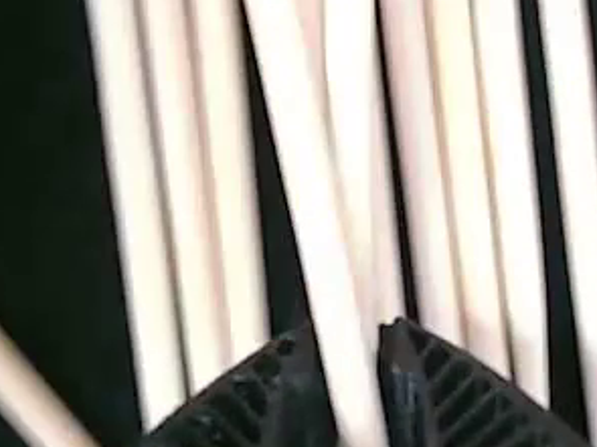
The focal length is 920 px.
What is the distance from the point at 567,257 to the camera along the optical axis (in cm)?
12.7

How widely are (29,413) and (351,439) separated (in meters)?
0.046

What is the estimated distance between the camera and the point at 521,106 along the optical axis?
0.401ft

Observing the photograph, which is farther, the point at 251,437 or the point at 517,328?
the point at 517,328

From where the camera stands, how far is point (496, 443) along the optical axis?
0.101m

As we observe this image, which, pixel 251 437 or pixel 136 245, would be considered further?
pixel 136 245

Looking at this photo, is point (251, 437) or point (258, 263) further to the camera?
point (258, 263)

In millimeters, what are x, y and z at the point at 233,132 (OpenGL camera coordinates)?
(-9, 12, -126)

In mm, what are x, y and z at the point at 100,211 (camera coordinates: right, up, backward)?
(-27, 2, -130)

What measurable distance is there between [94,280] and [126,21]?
0.036 meters

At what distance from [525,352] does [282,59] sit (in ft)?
0.179

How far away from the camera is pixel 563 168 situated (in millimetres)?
123

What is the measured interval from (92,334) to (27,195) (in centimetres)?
2.1

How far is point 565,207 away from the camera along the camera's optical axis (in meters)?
0.125

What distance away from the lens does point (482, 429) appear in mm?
103

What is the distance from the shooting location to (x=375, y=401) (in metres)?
0.126

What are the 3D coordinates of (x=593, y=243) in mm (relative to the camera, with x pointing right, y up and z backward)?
(41, -3, -125)

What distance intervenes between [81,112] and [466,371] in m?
0.061

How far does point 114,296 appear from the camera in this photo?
0.133 m

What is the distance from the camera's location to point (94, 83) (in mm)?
127

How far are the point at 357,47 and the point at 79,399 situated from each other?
6.5cm
